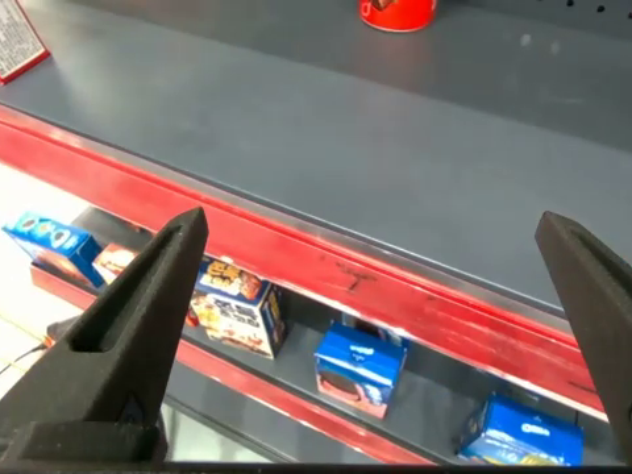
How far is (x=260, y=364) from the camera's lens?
24.24 inches

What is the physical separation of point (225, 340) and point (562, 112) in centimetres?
50.3

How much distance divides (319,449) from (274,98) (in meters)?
0.788

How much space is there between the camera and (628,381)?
81mm

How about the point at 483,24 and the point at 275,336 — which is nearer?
the point at 483,24

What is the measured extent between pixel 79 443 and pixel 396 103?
31.4 cm

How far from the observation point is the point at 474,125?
316 mm

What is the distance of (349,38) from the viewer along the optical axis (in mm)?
378

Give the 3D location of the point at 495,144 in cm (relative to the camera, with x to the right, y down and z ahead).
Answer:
(13.0, -6.7, 30.5)

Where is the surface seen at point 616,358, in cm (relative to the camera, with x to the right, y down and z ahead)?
(6.2, 2.5, 8.5)

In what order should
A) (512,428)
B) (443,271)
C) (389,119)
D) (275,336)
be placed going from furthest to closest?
(275,336) → (512,428) → (389,119) → (443,271)

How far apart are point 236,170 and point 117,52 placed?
17.7 centimetres

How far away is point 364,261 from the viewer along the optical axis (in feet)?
0.875

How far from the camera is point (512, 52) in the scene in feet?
1.201

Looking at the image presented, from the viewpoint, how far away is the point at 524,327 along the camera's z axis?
24.3 cm

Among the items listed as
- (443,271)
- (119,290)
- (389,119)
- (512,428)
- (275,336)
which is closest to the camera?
(119,290)

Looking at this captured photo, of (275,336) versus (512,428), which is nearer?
(512,428)

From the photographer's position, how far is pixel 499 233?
0.856 feet

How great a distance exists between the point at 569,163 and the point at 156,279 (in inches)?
11.77

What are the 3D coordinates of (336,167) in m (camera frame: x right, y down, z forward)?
(0.014, -0.047, 0.293)

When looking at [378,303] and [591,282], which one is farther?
[378,303]

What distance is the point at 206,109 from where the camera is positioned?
32.8 centimetres

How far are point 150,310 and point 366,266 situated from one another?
0.621 ft
